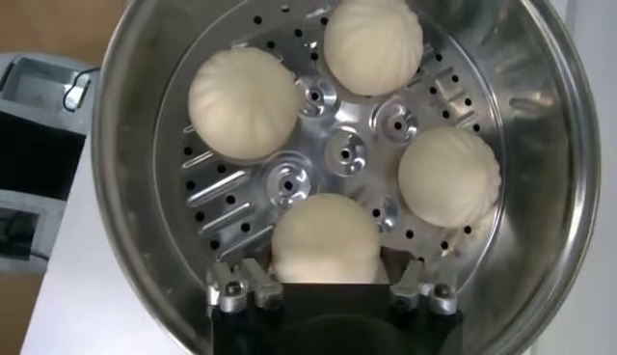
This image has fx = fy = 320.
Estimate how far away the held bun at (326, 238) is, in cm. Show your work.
True span ≈ 7.9 cm
Edge pixels: (272, 238), (379, 238)
Span in pixels = 379 − 272 = 107 px
Depth = focal length × true span / span in pixels = 320 × 7.9 / 107 = 23.6 cm
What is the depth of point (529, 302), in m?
0.183
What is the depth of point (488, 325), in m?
0.191
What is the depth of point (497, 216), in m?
0.239
